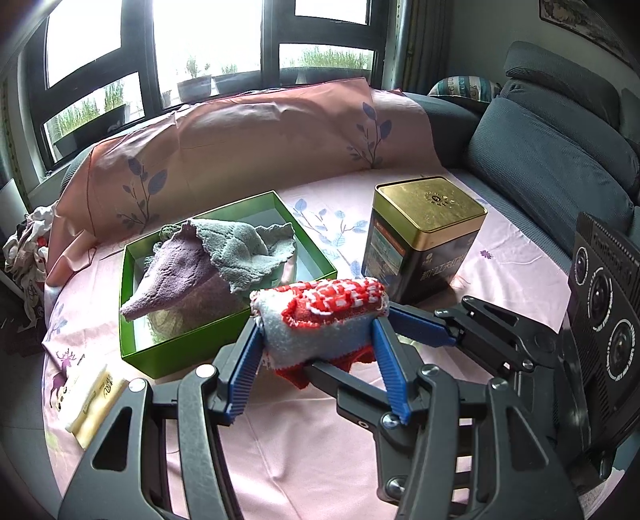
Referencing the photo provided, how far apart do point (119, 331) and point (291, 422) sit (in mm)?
222

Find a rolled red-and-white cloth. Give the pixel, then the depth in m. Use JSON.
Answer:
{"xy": [320, 316], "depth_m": 0.106}

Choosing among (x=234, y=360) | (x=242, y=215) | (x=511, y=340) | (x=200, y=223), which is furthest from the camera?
(x=242, y=215)

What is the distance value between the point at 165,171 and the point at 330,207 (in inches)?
14.98

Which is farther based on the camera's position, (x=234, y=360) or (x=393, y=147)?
(x=393, y=147)

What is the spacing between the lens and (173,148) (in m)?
0.43

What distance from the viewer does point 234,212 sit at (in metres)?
0.38

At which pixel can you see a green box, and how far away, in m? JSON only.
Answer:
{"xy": [193, 351], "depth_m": 0.238}

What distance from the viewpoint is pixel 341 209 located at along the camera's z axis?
0.48m

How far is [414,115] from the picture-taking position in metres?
0.61

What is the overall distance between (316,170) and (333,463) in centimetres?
58.4

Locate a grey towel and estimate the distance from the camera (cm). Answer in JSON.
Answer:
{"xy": [236, 251], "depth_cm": 22.4}

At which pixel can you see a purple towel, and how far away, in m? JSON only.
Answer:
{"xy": [180, 275], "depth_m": 0.227}

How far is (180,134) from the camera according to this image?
1.408 ft

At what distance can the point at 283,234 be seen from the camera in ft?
0.96

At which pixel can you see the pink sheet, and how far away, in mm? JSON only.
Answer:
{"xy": [320, 460], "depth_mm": 189}

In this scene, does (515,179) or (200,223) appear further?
(515,179)

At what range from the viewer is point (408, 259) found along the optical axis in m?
0.25

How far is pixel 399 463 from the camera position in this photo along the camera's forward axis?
5.7 centimetres

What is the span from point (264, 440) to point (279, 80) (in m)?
1.32

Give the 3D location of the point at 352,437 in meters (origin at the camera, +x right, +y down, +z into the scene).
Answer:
(0.033, 0.184, 0.208)

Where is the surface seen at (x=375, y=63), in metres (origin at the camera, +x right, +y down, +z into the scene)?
(0.328, -1.188, 1.086)
